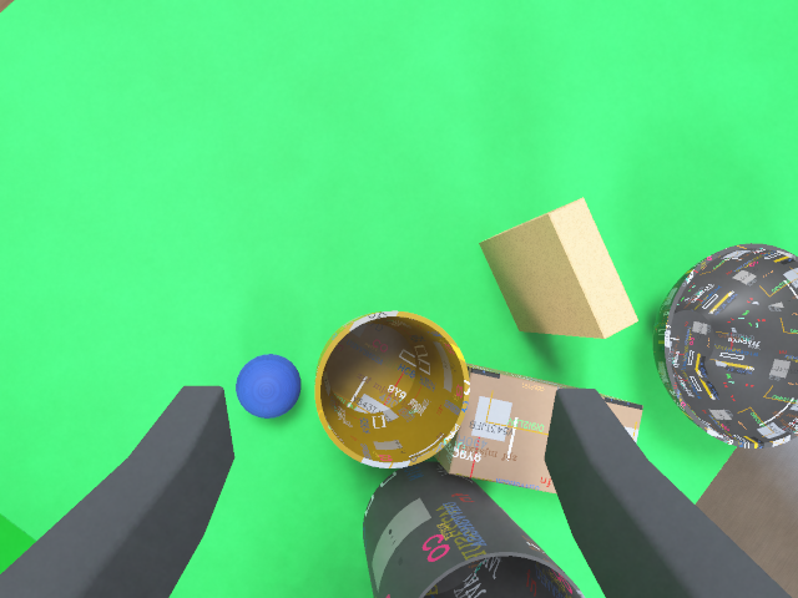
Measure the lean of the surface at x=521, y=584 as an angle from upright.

approx. 1 deg

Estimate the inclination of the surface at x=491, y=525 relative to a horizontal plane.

approx. 90 deg

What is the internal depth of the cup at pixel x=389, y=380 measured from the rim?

approx. 4 inches

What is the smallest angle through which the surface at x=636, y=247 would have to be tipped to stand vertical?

approx. 90 deg

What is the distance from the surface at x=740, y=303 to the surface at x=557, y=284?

approx. 8 inches

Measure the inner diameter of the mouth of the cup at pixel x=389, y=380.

approx. 3 inches

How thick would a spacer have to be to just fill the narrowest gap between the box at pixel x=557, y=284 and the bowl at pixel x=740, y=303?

approx. 2 inches

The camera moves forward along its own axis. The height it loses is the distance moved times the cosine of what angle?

approx. 9 deg

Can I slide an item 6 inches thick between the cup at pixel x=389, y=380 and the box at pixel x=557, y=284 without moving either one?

nope

